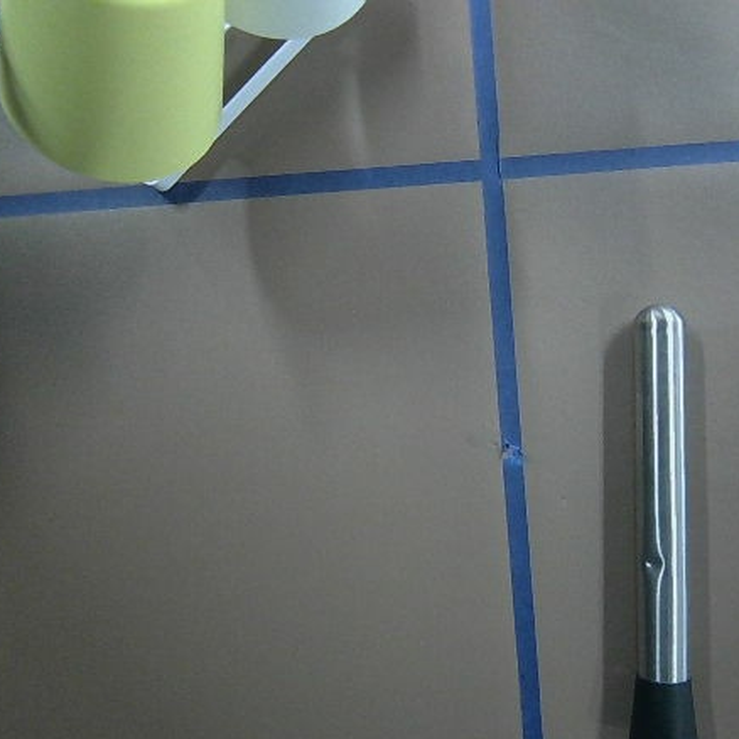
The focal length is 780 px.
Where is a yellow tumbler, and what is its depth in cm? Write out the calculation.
Location: (110, 83)
Opposite edges: (0, 91), (221, 91)
Span in pixels = 221 - 0 = 221 px
Actual span ~ 7.0 cm
Depth = focal length * actual span / span in pixels = 780 * 7.0 / 221 = 24.7 cm
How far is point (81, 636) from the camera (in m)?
0.378
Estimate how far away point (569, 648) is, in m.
0.382
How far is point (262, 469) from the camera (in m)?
0.374
